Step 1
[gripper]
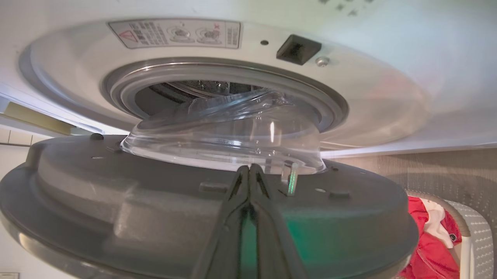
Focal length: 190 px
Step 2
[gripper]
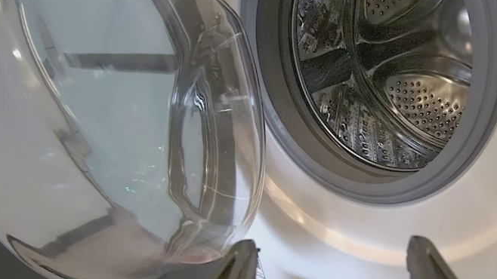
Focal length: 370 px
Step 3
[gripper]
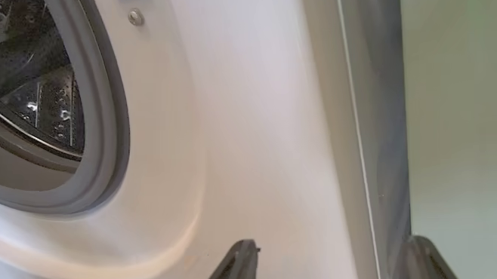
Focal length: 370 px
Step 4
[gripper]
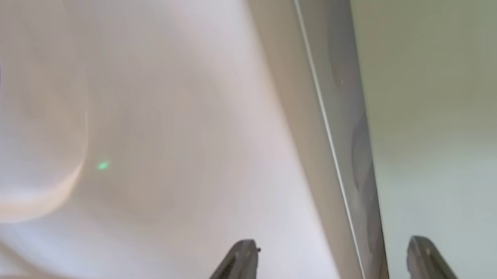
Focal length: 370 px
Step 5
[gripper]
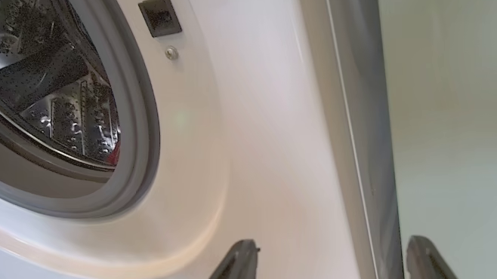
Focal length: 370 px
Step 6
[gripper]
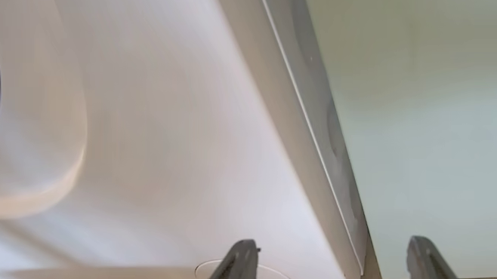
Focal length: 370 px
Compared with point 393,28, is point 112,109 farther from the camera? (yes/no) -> Yes
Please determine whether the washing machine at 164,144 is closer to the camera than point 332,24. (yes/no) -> No
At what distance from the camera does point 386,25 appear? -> Approx. 17.0cm
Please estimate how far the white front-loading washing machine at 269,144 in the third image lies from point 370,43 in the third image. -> Approx. 7.8cm
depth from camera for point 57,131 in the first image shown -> Approx. 42.9cm
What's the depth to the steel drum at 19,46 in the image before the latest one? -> Approx. 63.8cm
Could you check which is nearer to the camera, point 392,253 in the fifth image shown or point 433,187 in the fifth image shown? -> Point 433,187 in the fifth image shown
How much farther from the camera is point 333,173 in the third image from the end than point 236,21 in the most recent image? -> 3.3cm
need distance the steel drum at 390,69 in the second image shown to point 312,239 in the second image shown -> Approx. 37.9cm
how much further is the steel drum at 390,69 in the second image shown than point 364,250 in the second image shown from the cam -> Approx. 22.6cm
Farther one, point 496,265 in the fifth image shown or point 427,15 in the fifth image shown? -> Point 496,265 in the fifth image shown
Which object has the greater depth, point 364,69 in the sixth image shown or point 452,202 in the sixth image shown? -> Point 452,202 in the sixth image shown
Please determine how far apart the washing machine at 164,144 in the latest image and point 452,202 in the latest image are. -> Approx. 20.3cm
